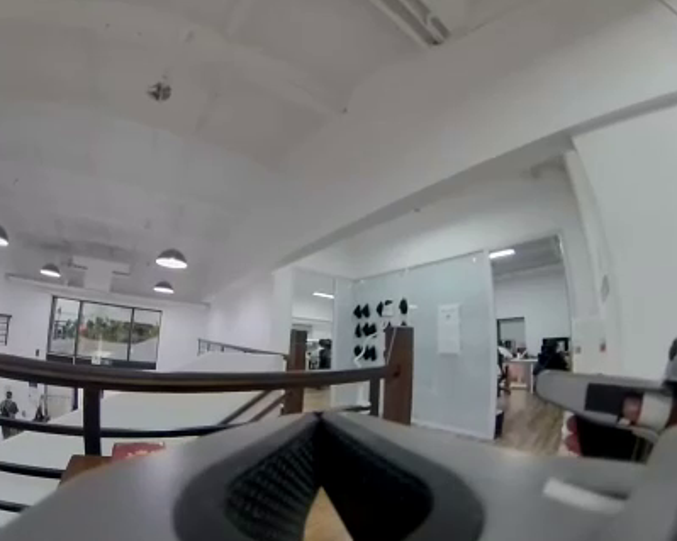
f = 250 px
distance camera the point at (112, 343)
Give it in meters.
4.47
Of the two, the point at (372, 306) and the point at (263, 304), which is closest to the camera?
point at (263, 304)
If I drew a straight line from the point at (372, 212) to the point at (197, 414), how long would it be? Give it in meters.
2.32
